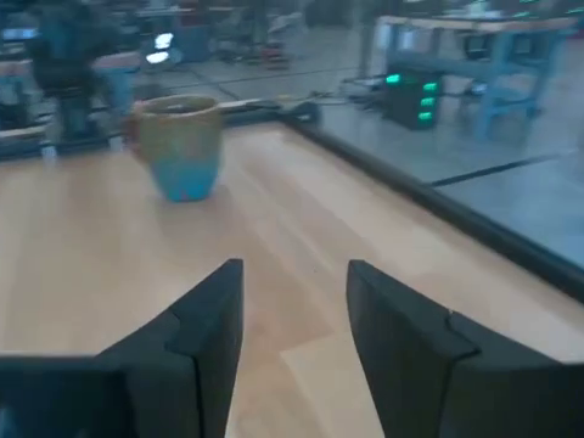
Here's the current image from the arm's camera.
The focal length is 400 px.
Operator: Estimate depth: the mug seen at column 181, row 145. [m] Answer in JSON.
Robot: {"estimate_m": 0.428}
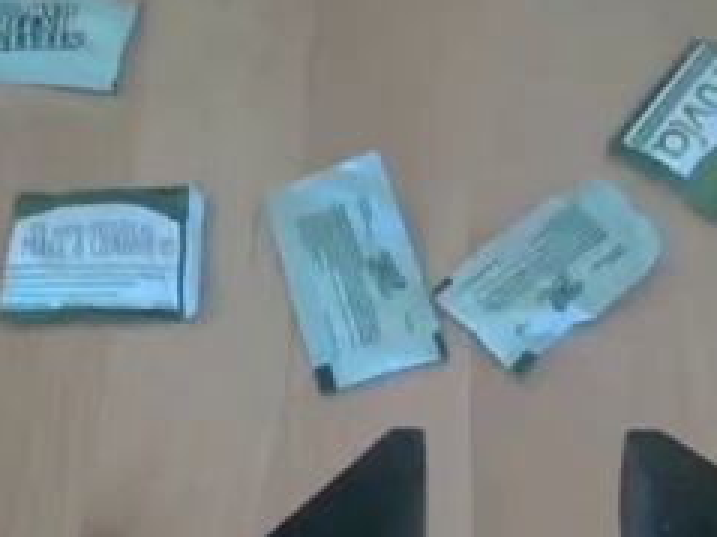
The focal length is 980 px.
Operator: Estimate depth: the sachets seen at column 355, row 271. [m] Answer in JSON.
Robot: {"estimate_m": 0.263}
